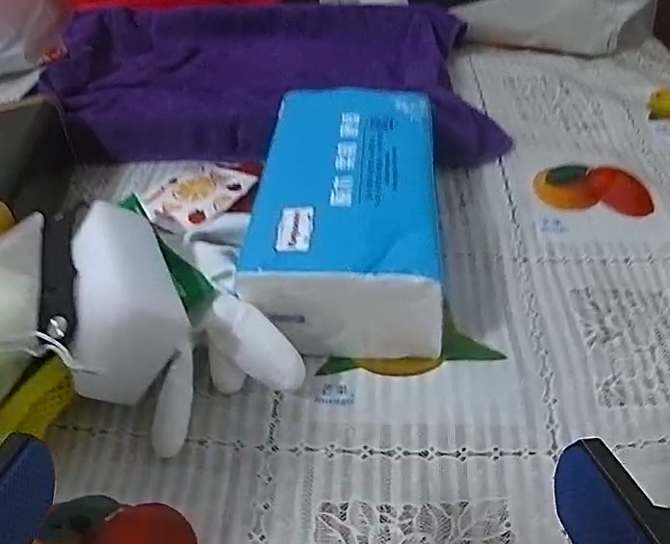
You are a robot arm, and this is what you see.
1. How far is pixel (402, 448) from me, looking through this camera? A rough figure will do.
around 24 centimeters
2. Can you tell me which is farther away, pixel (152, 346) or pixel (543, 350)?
pixel (543, 350)
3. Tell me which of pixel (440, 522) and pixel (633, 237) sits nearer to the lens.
pixel (440, 522)
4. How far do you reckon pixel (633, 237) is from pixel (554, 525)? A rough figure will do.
around 19 centimeters
